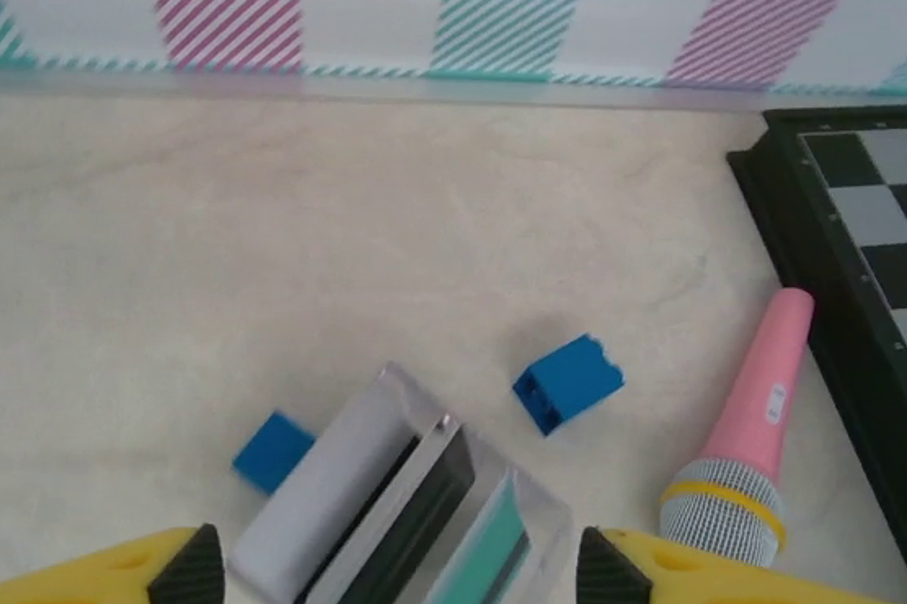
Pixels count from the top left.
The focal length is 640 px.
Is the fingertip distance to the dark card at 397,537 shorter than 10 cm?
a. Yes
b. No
b.
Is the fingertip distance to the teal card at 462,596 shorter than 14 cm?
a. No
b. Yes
a.
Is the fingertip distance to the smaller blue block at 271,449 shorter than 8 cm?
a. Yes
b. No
b.
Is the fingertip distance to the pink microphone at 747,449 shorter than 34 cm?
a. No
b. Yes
b.
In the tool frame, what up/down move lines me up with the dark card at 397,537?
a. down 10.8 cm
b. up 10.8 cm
a.
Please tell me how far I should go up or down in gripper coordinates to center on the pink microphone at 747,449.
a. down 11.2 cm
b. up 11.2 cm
a.
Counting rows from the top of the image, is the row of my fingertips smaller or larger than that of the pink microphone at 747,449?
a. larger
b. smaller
a.
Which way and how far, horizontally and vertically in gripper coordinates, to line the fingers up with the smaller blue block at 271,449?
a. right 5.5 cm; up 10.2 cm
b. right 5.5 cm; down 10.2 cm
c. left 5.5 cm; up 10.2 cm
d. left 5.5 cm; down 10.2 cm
d.
